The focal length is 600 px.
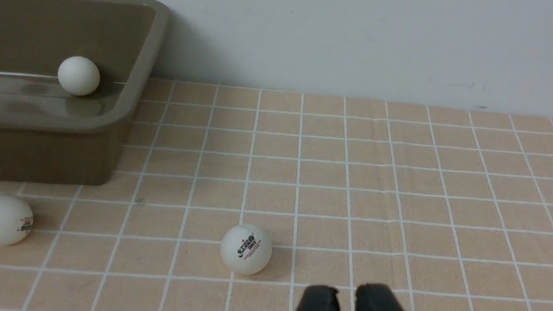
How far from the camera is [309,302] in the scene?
0.105 metres

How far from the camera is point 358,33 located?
0.646 meters

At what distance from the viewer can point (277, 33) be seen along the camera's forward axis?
0.657 m

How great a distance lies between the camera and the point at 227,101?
0.673 m

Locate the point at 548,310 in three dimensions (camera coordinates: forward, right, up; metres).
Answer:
(0.468, 0.218, -0.124)

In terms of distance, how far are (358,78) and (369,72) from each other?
0.015 metres

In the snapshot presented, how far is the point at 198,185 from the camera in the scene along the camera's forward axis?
564 mm

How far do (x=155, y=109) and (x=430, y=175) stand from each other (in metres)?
0.295

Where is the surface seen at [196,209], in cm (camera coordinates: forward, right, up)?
(54.0, -7.0, -4.8)

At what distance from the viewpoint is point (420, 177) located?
58.7 centimetres

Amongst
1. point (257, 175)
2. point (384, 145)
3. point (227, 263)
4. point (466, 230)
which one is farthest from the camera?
point (384, 145)

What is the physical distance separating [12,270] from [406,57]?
0.432 meters

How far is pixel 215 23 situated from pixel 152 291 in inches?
12.22

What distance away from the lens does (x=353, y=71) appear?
26.60 inches

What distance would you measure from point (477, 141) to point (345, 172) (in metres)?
0.161

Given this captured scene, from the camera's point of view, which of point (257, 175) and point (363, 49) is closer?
point (257, 175)

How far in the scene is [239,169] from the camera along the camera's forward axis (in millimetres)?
586

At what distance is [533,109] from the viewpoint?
2.232 ft

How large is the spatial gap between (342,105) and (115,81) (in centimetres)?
25.0

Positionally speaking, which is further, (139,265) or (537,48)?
(537,48)

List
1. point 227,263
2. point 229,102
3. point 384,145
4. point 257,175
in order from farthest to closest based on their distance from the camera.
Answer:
1. point 229,102
2. point 384,145
3. point 257,175
4. point 227,263

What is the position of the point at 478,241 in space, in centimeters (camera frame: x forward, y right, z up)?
(52.4, 17.9, -7.6)

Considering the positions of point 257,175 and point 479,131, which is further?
point 479,131
